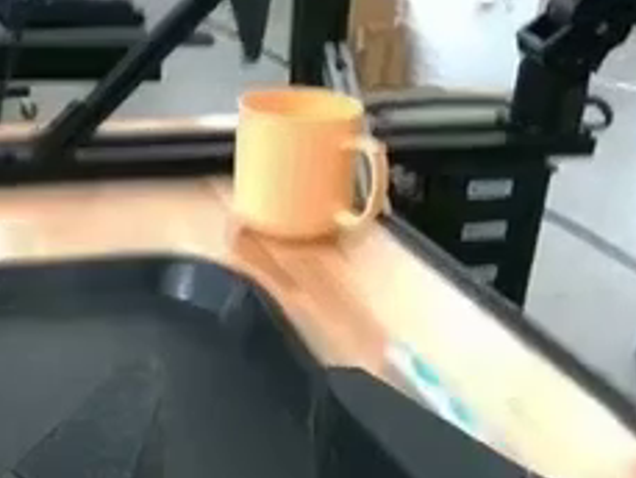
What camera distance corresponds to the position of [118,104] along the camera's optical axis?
71.5 centimetres

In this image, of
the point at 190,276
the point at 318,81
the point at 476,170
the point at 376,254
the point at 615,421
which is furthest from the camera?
the point at 476,170

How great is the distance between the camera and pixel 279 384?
0.441 meters

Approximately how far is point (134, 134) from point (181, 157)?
2.45 inches

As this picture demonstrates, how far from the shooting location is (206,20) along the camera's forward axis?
0.703 metres

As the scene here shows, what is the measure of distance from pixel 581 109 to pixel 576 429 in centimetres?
49.4

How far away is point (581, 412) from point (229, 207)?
324 mm

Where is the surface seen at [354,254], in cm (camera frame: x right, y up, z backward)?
(2.2, -1.0, -62.8)

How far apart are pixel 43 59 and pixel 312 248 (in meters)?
0.547

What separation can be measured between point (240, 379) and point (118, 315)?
0.309ft

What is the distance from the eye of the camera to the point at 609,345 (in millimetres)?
2416

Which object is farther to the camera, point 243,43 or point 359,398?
point 243,43

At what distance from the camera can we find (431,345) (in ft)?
1.684

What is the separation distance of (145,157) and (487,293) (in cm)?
32.1

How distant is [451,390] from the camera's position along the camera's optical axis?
0.469 metres

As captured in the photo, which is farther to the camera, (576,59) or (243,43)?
(576,59)

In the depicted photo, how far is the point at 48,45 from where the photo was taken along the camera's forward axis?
1.008 metres

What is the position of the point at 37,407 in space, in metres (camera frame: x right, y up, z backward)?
(-0.132, -0.079, -0.409)

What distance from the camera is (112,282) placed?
52.6 cm

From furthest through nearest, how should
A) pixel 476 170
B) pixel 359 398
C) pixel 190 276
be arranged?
pixel 476 170
pixel 190 276
pixel 359 398

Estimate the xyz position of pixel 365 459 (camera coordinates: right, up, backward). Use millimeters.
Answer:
(4, -21, -87)

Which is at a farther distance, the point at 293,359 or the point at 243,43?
the point at 243,43

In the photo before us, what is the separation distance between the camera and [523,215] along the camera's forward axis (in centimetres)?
89.6
